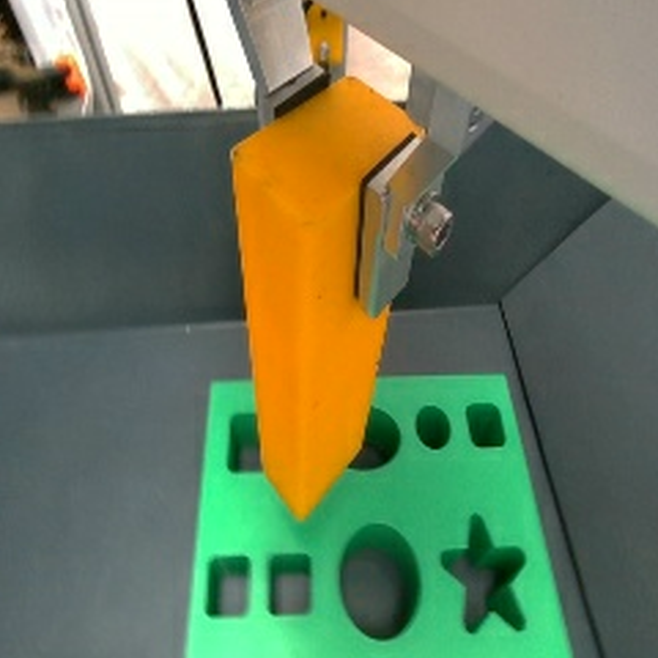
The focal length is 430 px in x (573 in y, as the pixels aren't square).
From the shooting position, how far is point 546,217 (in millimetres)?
381

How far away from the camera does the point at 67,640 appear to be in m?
0.292

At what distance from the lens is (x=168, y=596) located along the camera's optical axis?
0.307m

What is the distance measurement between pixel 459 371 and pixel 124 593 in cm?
30.6

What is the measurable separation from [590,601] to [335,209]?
320 millimetres

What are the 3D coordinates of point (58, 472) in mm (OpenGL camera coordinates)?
(-221, -89, -342)

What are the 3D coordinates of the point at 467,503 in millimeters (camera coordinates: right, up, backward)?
(95, -90, -294)

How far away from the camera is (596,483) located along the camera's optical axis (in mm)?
326

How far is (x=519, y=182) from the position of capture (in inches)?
14.24

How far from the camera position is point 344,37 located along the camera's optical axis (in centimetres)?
33.8

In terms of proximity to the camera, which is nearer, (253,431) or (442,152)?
(442,152)

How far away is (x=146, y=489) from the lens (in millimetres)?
339

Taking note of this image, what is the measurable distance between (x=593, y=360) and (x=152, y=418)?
0.369 meters

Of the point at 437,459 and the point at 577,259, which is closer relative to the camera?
the point at 437,459

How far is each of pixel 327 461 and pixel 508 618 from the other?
0.166 metres

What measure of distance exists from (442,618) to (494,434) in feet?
0.380

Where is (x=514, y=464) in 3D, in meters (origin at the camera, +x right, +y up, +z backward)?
(0.132, -0.073, -0.307)

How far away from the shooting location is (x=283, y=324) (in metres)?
0.143

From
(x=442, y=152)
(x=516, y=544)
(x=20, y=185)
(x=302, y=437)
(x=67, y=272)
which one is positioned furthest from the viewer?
(x=67, y=272)

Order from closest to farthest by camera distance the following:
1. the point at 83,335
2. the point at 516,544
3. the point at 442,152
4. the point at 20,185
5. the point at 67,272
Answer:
the point at 442,152
the point at 516,544
the point at 20,185
the point at 67,272
the point at 83,335

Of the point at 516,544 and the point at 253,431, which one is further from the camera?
the point at 253,431

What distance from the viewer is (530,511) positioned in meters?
0.293

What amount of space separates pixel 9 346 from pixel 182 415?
17.9 cm
